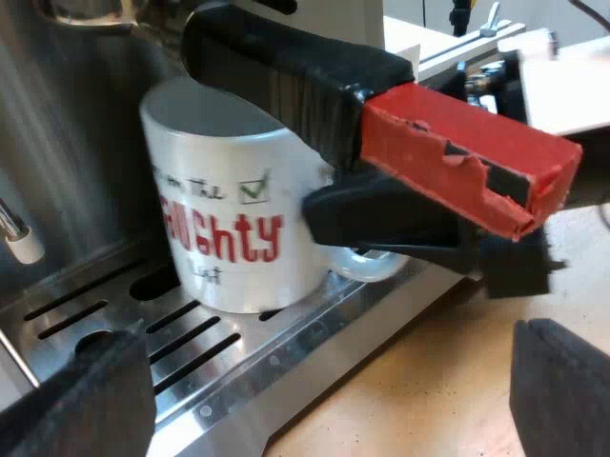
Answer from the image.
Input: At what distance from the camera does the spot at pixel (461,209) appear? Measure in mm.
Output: 126 mm
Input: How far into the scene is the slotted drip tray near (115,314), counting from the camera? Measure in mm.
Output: 275 mm
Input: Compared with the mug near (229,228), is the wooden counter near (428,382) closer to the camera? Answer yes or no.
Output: no
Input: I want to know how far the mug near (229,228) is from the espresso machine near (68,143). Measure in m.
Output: 0.090 m
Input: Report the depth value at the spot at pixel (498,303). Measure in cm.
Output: 35.8 cm
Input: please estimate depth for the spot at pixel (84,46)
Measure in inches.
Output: 10.0 in
